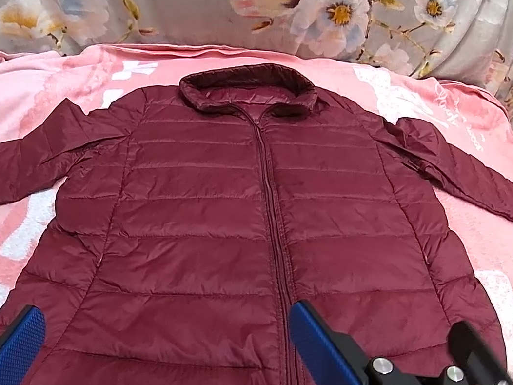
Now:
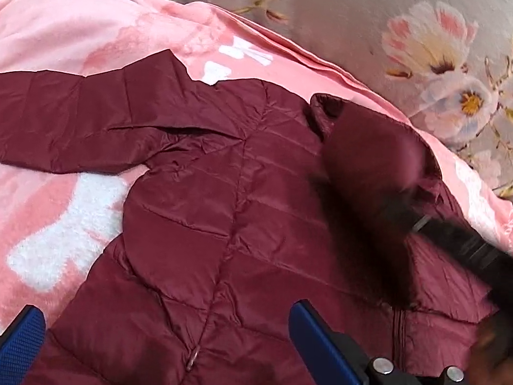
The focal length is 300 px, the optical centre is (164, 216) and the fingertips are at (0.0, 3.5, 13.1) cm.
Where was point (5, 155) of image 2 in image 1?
out of view
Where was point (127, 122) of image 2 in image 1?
[49, 156]
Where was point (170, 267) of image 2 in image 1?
[82, 220]
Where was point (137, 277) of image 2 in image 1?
[65, 231]
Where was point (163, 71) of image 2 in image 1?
[64, 115]
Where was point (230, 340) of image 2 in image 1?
[121, 245]
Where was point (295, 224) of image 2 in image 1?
[167, 171]
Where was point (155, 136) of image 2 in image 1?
[67, 157]
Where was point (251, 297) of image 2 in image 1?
[131, 219]
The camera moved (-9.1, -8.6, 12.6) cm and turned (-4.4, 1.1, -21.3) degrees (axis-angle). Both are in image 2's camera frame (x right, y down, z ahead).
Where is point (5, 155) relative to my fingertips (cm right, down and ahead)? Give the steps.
In image 1: out of view, so can't triangulate
Depth ≈ 23.9 cm
Right of the camera ≈ -14.4 cm
Down from the camera ≈ -5.4 cm
Offset = (right, down, depth) - fingertips = (-14.4, -5.4, 23.9) - (0.0, 3.5, 13.1) = (-14.4, -8.9, 10.8) cm
Is that point where the fingertips would close? no
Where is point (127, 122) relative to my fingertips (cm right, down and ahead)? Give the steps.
In image 1: (49, 156)
Lens distortion: too large to triangulate
Depth ≈ 27.3 cm
Right of the camera ≈ -3.6 cm
Down from the camera ≈ -8.9 cm
Offset = (right, down, depth) - fingertips = (-3.6, -8.9, 27.3) - (0.0, 3.5, 13.1) = (-3.6, -12.4, 14.2) cm
Is that point where the fingertips would close? no
